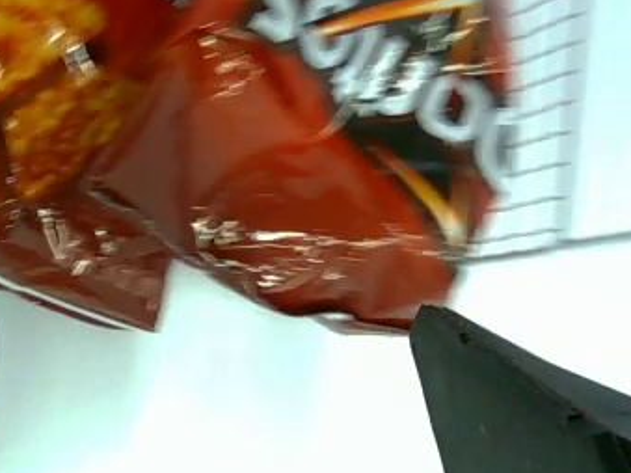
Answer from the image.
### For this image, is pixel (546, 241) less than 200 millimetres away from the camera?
no

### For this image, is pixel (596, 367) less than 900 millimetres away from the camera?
yes

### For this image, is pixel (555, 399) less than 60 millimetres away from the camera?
no

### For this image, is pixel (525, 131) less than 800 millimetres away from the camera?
yes

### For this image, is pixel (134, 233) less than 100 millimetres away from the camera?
no

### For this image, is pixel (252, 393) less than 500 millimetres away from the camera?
yes

